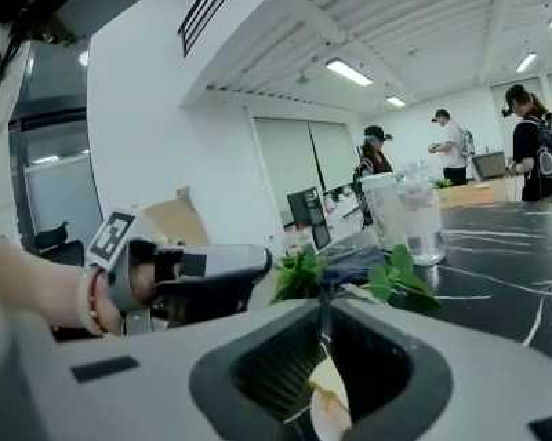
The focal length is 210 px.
The estimated depth of pixel 296,269 from the camera is 1.3 feet.
Measured point to point, pixel 217,239 and pixel 486,57 are 18.7 feet apart.
In the real scene, pixel 511,262 and pixel 232,261 are separated by 1.4 feet, point to point.
Pixel 486,57 lies at roughly 6.2 feet from the camera.
In this photo, of pixel 217,239 and pixel 232,261, the more distant one is pixel 217,239.
Pixel 417,73 and pixel 296,269 sit about 16.0 feet from each other.
The estimated depth of pixel 417,73 from the camera is 9.8 feet.
Comparing how far pixel 511,262 and pixel 231,131 are from the camera, the nearer is pixel 511,262.
